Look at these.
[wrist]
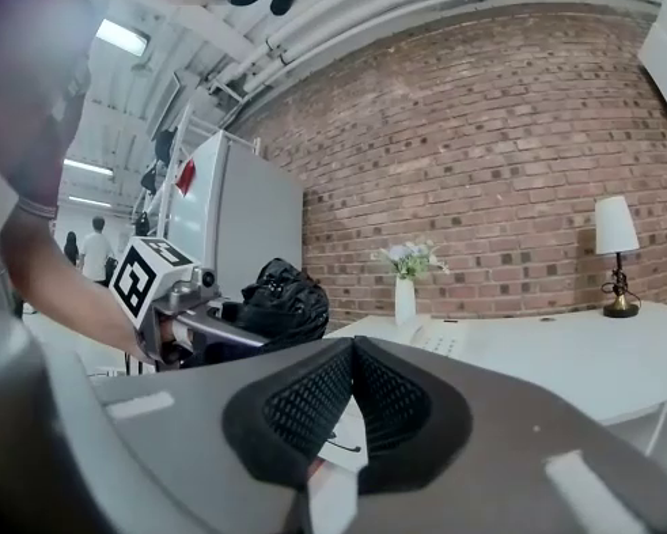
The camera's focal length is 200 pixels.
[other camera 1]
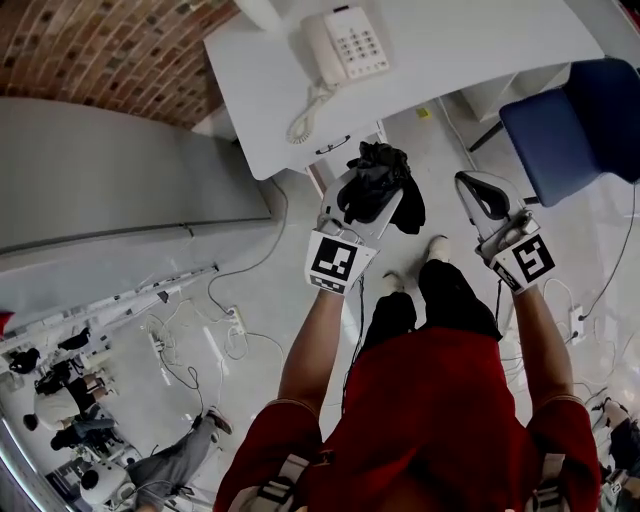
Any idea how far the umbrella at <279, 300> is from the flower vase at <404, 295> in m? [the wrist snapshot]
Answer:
0.618
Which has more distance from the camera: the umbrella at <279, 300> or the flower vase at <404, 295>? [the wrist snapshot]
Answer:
flower vase
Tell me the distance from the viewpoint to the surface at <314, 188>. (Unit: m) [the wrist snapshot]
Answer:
1.191
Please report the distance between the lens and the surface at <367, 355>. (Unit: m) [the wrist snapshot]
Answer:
0.097
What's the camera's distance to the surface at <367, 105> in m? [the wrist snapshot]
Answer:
0.972
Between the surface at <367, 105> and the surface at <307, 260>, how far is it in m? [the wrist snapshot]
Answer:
0.992
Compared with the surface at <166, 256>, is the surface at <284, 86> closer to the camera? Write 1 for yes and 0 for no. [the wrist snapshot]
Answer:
0
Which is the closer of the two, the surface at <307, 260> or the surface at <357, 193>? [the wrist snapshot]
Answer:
surface at <357, 193>
